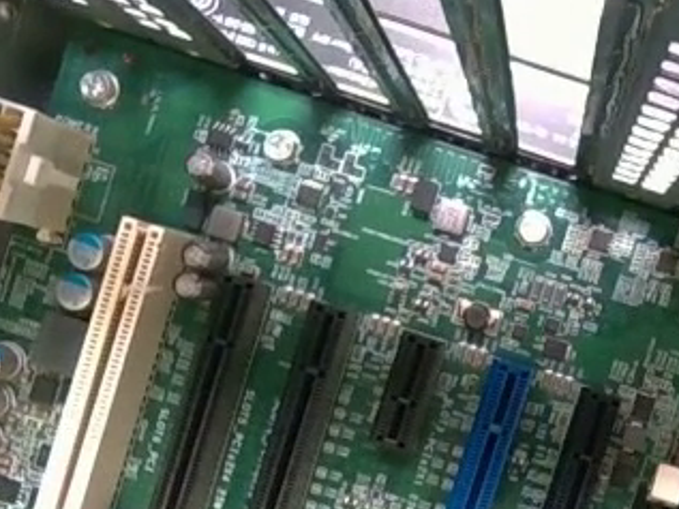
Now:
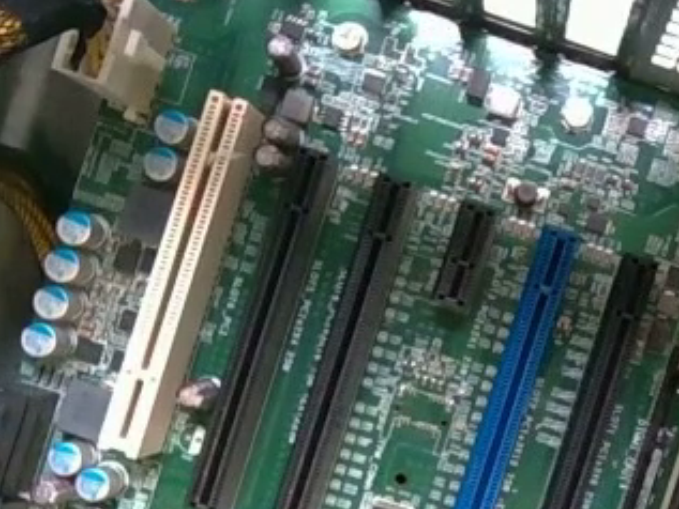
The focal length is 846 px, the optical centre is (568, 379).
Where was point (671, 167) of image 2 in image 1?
[638, 285]
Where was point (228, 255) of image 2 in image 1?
[153, 385]
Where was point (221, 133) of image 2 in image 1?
[135, 264]
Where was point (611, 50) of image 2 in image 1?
[569, 159]
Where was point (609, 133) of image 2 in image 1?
[569, 248]
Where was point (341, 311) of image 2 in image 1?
[274, 446]
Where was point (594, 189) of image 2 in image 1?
[552, 310]
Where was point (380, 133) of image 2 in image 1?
[317, 251]
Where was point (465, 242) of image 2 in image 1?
[407, 378]
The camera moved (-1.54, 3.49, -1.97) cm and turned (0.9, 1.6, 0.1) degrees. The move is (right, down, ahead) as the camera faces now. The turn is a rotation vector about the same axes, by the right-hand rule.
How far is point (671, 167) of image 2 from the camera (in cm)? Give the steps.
In image 1: (638, 285)
Lens distortion: small
With the camera's turn undone = (638, 285) rotated by (-0.9, -1.6, -0.1) degrees = (614, 298)
Disparity in y = 298 - 167 = 131 px
Pixels from centre = 298 - 379 = -81 px
Depth = (focal length * move down - pixels from centre * move ahead) / disparity = (846 * 3.49 - (-81) * (-1.97)) / 131 = (2952.54 - 159.57) / 131 = 2792.97 / 131 = 21.3 cm
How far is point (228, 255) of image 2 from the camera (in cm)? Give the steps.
In image 1: (153, 385)
Lens distortion: small
With the camera's turn undone = (153, 385) rotated by (-0.9, -1.6, -0.1) degrees = (123, 399)
Disparity in y = 399 - 255 = 144 px
Pixels from centre = 399 - 379 = 20 px
Depth = (focal length * move down - pixels from centre * move ahead) / disparity = (846 * 3.49 - 20 * (-1.97)) / 144 = (2952.54 - (-39.4)) / 144 = 2991.94 / 144 = 20.8 cm
